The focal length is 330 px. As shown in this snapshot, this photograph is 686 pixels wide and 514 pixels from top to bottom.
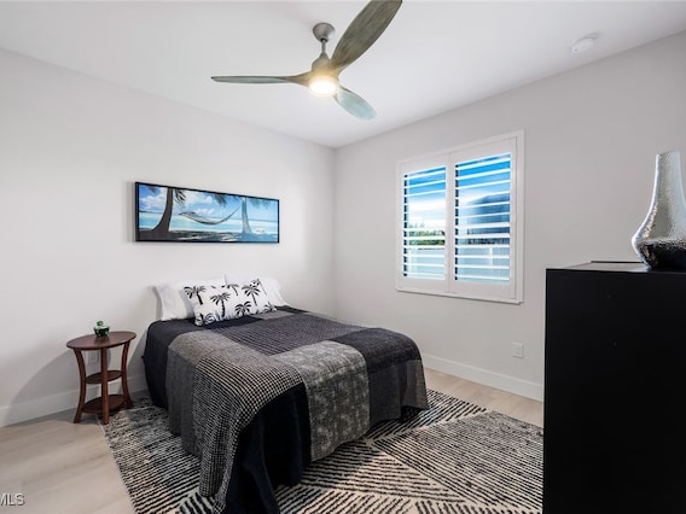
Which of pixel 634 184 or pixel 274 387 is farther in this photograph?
pixel 634 184

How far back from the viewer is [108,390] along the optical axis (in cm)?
248

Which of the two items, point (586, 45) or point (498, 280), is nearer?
point (586, 45)

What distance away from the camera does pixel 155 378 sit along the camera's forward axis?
8.23 feet

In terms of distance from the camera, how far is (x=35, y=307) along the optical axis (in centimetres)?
235

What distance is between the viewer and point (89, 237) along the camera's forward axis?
2590 mm

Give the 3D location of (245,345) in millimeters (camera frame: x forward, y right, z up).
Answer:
(2179, -648, -587)

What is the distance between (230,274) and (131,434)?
1.66 metres

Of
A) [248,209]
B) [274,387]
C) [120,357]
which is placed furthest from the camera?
[248,209]

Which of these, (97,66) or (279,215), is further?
(279,215)

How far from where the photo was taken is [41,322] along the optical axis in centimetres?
237

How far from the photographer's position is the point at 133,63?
94.9 inches

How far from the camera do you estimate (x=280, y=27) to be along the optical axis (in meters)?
2.06

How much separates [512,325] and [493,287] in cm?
35

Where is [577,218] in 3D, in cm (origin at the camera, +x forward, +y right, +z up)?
(265, 179, 29)

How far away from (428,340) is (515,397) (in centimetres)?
92

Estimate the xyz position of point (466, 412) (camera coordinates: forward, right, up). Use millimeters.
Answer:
(2596, 935, -1183)

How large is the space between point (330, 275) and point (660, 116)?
337 cm

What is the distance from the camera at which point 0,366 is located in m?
2.22

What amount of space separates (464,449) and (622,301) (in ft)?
5.76

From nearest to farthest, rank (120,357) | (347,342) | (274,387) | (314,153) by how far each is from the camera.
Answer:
1. (274,387)
2. (347,342)
3. (120,357)
4. (314,153)

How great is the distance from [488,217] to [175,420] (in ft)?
9.65

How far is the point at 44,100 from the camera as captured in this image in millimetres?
2379
